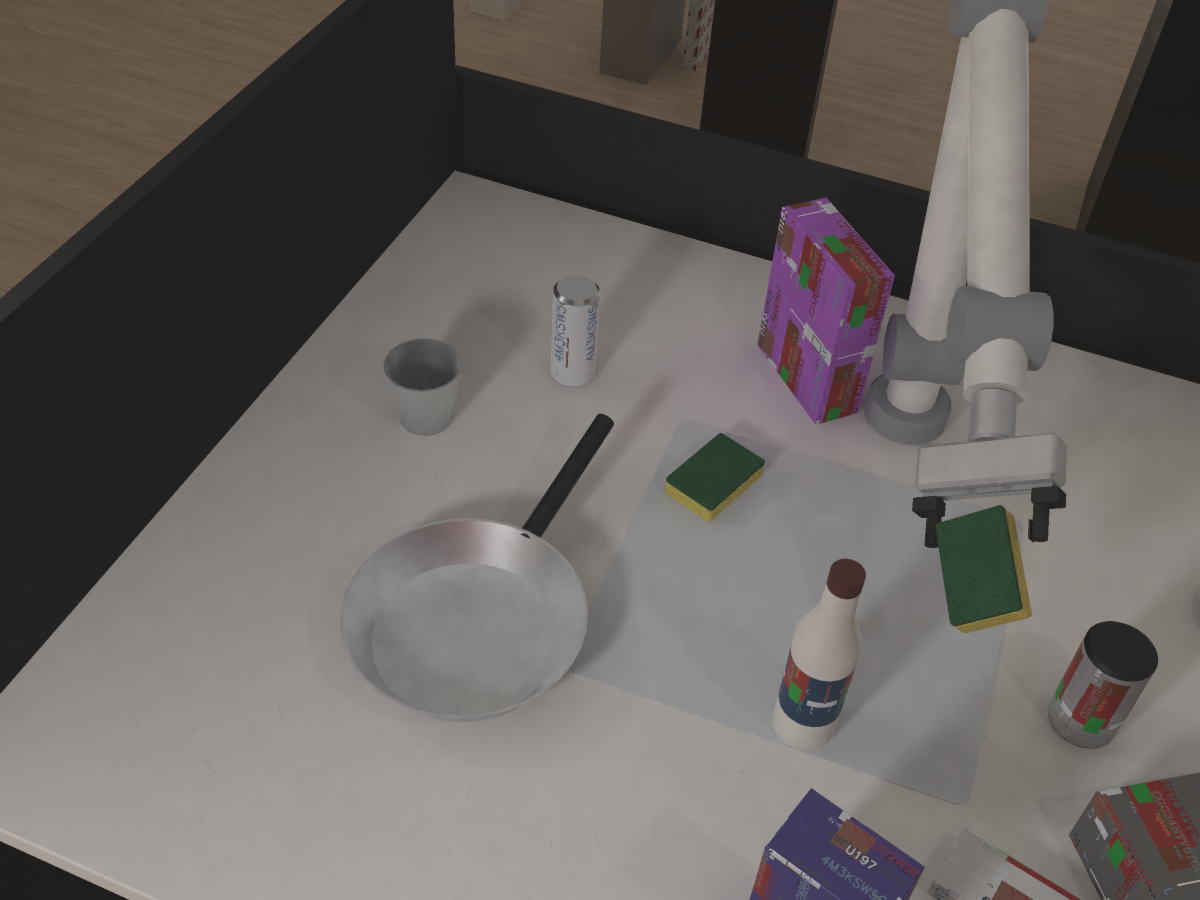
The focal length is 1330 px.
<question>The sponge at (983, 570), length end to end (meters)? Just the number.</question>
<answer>0.10</answer>
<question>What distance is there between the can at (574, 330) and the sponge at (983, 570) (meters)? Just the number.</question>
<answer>0.56</answer>
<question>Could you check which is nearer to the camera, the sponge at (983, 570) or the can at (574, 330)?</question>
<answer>sponge</answer>
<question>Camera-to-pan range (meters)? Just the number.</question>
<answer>1.34</answer>
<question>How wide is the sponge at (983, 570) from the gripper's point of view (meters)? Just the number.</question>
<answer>0.07</answer>
